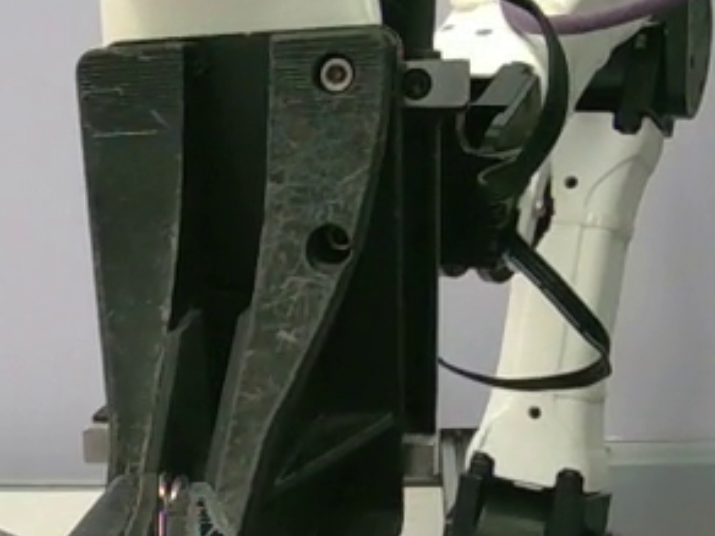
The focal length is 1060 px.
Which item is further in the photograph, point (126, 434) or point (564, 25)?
point (564, 25)

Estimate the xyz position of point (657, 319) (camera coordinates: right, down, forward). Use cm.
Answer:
(23.1, 4.3, 87.4)

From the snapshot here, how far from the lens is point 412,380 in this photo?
0.734 ft

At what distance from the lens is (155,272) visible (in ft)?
0.624

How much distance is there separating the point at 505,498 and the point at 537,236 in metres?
0.135

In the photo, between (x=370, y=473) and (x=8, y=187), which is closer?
(x=370, y=473)

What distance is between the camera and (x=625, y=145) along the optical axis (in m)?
0.557

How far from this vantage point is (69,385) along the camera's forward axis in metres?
0.920

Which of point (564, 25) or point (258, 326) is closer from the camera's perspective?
point (258, 326)

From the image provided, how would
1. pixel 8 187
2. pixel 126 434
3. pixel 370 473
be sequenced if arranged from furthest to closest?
1. pixel 8 187
2. pixel 370 473
3. pixel 126 434

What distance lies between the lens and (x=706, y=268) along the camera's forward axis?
0.859 meters

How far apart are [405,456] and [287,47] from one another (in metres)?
0.083

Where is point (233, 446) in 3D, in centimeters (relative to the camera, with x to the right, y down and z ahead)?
(-2.1, 3.0, 17.3)

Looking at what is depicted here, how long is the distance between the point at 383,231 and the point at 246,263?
0.026 meters

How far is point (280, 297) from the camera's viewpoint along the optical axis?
18.5 centimetres

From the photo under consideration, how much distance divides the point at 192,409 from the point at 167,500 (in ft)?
0.165

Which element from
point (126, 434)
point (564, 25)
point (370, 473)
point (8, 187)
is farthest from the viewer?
point (8, 187)

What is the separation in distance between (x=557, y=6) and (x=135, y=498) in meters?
0.368

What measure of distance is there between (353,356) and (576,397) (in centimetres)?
38.0

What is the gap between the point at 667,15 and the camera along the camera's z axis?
21.31 inches

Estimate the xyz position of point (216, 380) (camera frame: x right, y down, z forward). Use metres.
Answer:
(-0.027, 0.021, 0.196)

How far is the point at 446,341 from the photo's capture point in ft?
2.882

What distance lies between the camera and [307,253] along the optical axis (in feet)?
0.618
